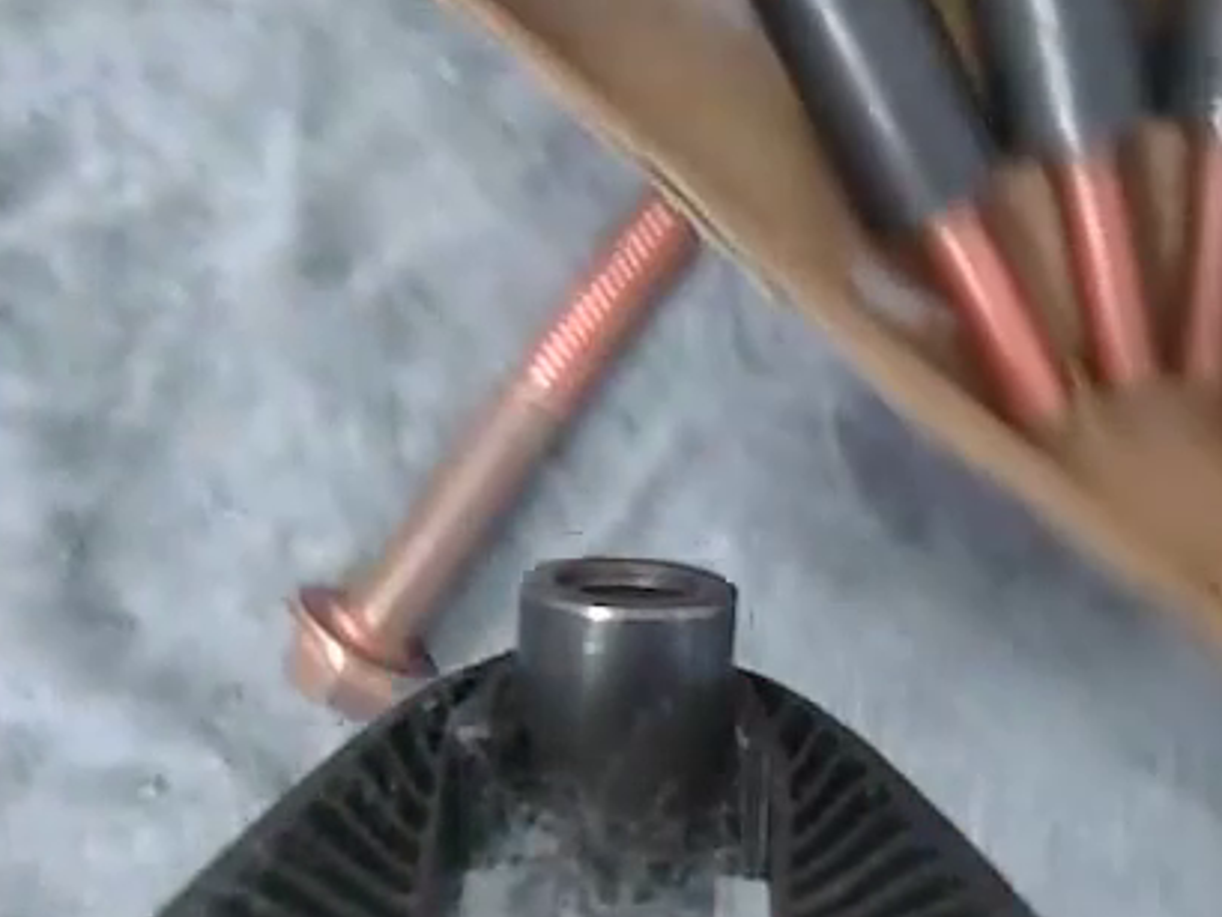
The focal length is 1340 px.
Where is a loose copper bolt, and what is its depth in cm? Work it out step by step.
Position in the image: (509, 455)
Endpoints: (310, 695), (698, 249)
Size in the image = √((698 − 310)² + (695 − 249)²) = 591 px
Actual size ≈ 7.7 cm
Distance from the camera = focal length × actual size / size in the image = 1340 × 7.7 / 591 = 17.5 cm
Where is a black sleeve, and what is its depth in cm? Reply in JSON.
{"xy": [616, 799], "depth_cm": 11.0}
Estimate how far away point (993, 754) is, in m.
0.182
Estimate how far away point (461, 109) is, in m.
0.164
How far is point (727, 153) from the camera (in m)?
0.167
